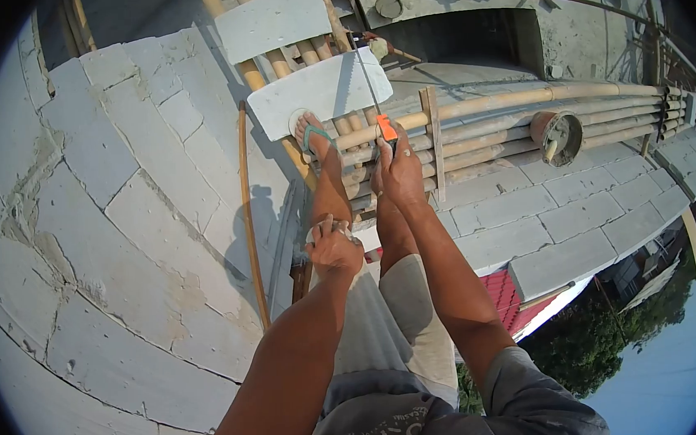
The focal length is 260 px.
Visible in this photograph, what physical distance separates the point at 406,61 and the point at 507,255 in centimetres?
300.1

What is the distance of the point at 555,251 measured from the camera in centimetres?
84.6

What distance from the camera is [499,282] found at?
2487 millimetres

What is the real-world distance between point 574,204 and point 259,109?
1.483 m

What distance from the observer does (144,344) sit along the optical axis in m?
0.393

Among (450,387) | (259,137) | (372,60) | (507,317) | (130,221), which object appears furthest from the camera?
(507,317)

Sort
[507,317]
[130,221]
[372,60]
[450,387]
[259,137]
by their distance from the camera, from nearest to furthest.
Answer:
[450,387]
[130,221]
[372,60]
[259,137]
[507,317]

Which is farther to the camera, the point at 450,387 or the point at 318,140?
the point at 318,140

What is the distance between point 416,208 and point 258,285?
63.9 cm

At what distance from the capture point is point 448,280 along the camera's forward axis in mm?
358

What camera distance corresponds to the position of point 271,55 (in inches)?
28.21

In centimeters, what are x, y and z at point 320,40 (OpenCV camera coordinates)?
(-9.4, -58.9, 69.4)

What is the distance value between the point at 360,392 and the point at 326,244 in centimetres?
31.5

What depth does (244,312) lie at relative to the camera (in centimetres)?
80.5

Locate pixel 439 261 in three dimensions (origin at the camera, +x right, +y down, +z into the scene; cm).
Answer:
(14.1, 6.7, 37.4)

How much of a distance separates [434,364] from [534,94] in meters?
1.048

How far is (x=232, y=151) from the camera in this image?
1.022 meters

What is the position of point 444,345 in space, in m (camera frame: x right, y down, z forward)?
(0.206, 0.272, 0.467)

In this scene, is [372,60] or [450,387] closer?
[450,387]

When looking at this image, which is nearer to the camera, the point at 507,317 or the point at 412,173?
the point at 412,173

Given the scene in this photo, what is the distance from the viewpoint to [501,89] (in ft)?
6.309

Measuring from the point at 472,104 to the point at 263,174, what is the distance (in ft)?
3.329

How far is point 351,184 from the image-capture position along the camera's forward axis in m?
1.026
